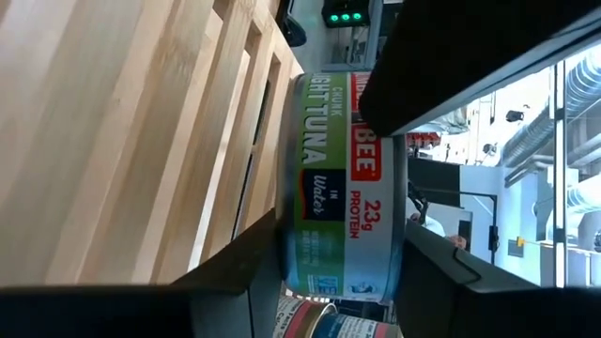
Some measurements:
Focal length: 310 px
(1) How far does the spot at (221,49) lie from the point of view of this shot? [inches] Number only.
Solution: 5.2
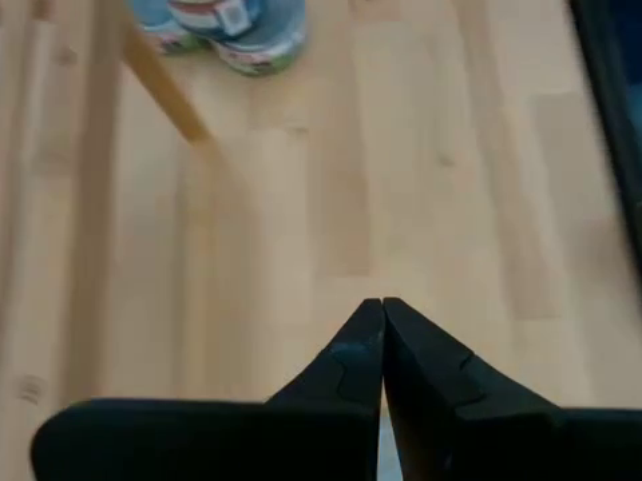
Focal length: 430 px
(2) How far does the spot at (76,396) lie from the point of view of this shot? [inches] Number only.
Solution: 6.5
